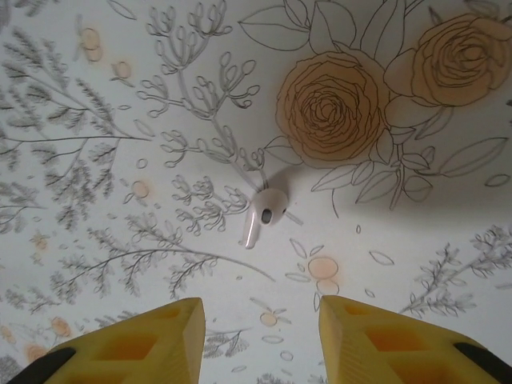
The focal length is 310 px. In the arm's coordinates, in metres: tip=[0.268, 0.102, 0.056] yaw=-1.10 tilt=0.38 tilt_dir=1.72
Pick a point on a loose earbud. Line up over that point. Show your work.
Loose earbud: pixel (264, 212)
Where the gripper would land: (298, 243)
Offset right in the image ≈ -0.012 m
Offset up in the image ≈ 0.016 m
Image right, in the arm's axes = (cos(yaw), sin(yaw)) = (cos(-1.10), sin(-1.10)) = (0.454, -0.891)
Image up, in the arm's axes = (-sin(yaw), cos(yaw)) = (0.891, 0.454)
Move = offset right · image right + offset up · image up = -0.012 · (0.454, -0.891) + 0.016 · (0.891, 0.454) = (0.009, 0.018) m
Target = tip + move = (0.268, 0.102) + (0.009, 0.018) = (0.277, 0.120) m
Length of the move = √(0.009² + 0.018²) = 0.02012 m
Lined up before the move (within 0.02 m)? 0.02012 ≥ 0.02, so no
